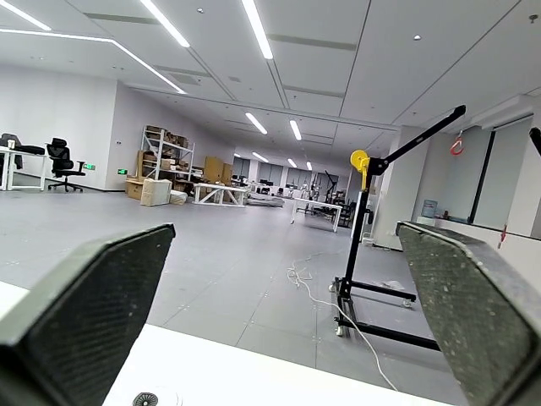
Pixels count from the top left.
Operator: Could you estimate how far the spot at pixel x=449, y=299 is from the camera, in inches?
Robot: Roughly 2.7 in from the viewpoint.
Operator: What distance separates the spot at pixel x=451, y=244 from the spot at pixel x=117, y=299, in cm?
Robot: Roughly 8.9 cm in a straight line.
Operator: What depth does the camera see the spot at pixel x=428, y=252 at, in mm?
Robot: It's 77 mm away.
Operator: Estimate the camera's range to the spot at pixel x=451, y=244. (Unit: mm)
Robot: The depth is 67 mm.
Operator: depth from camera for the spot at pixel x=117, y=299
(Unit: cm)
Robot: 6.8 cm from the camera.
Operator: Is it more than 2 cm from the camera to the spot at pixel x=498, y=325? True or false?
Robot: true
